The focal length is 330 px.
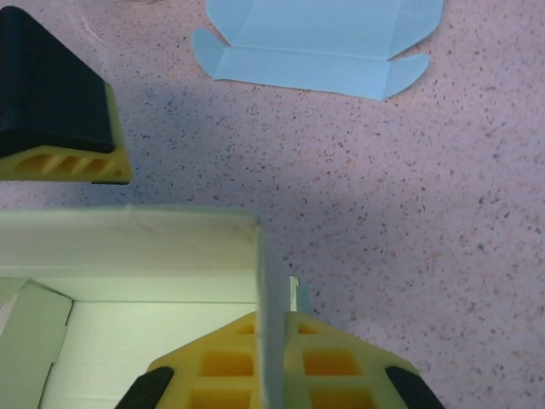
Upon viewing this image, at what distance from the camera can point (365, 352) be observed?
6.8 cm

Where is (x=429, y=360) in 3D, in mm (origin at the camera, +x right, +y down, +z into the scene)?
(82, 81, 174)

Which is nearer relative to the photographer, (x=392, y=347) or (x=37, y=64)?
(x=37, y=64)

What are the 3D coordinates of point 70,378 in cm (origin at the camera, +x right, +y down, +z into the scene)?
(-11.8, 9.9, 19.1)

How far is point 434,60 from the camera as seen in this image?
26.6 centimetres

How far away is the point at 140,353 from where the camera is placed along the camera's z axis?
19.3cm

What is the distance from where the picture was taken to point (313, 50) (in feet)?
0.95

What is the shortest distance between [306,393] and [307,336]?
19mm

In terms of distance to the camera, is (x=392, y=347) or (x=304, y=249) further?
(x=304, y=249)

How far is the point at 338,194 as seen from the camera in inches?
8.90

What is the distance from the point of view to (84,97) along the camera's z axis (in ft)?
0.39

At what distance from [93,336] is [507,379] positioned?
229mm

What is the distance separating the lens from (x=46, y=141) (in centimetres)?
9.8

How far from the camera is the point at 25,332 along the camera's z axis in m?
0.18

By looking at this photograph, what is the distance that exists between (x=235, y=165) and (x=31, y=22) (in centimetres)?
15.0

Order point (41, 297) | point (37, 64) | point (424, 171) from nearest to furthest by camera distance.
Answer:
point (37, 64) < point (41, 297) < point (424, 171)

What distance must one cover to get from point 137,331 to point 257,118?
0.573 ft

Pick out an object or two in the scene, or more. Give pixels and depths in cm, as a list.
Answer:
- blue sheet (315, 43): 29.3 cm
